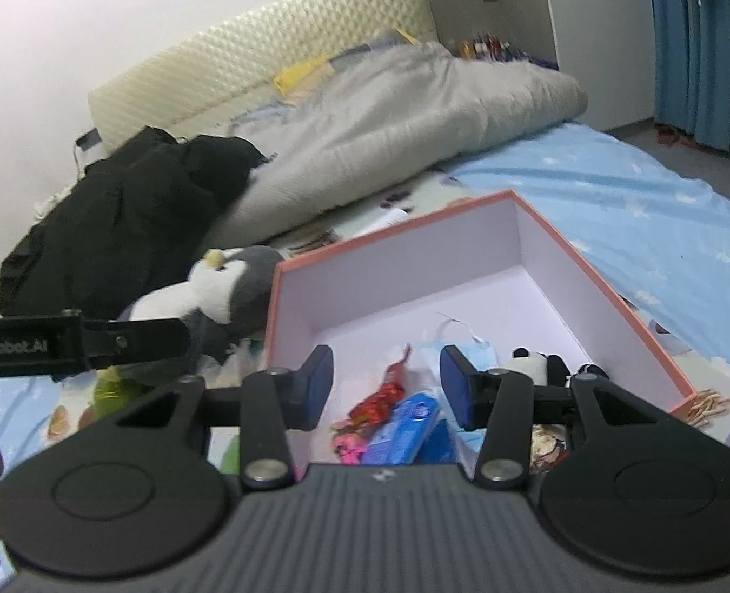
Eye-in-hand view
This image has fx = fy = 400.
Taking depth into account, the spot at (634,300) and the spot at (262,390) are 46.5 cm apart.
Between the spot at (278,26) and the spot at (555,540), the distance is 202.8 cm.
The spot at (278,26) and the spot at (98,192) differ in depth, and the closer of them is the spot at (98,192).
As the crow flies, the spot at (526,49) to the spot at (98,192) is 193.9 cm.
